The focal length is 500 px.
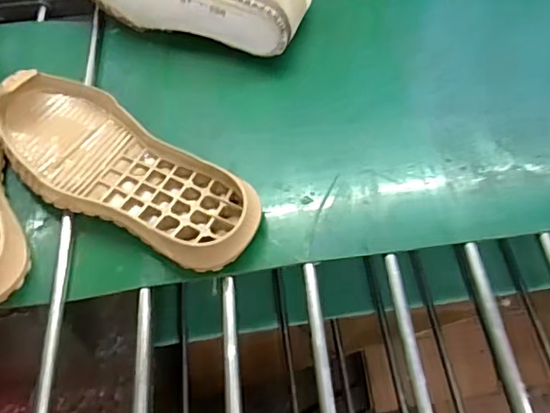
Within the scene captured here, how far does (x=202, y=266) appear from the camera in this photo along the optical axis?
16.99 inches

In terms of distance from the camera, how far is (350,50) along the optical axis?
22.19 inches

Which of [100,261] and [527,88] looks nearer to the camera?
[100,261]

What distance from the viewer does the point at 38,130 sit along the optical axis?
507 millimetres

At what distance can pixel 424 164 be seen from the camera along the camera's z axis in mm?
478

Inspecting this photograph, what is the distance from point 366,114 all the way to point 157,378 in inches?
17.67

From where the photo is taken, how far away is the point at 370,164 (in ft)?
1.581

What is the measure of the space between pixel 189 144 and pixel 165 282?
0.440 feet

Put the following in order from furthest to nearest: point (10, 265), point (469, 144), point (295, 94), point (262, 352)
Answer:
point (262, 352)
point (295, 94)
point (469, 144)
point (10, 265)

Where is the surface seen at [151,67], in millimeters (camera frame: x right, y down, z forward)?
(-139, -158, 566)

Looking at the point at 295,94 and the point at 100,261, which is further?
the point at 295,94

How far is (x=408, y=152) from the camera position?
48.7 centimetres

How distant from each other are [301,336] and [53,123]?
64.4 cm

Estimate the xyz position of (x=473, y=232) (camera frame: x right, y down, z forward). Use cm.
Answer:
(17.7, 2.3, 43.9)

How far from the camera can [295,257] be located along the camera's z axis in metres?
0.438

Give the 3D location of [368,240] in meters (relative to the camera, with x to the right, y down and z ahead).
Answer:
(0.084, 0.029, 0.443)

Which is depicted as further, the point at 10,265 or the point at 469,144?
the point at 469,144

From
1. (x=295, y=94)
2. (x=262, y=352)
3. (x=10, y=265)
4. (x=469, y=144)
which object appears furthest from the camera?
(x=262, y=352)

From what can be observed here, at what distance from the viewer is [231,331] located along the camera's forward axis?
42.4cm

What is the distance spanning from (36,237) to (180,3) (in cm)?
26.9

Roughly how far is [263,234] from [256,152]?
0.088 meters

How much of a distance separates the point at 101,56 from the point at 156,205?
234 millimetres

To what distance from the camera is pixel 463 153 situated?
18.79 inches
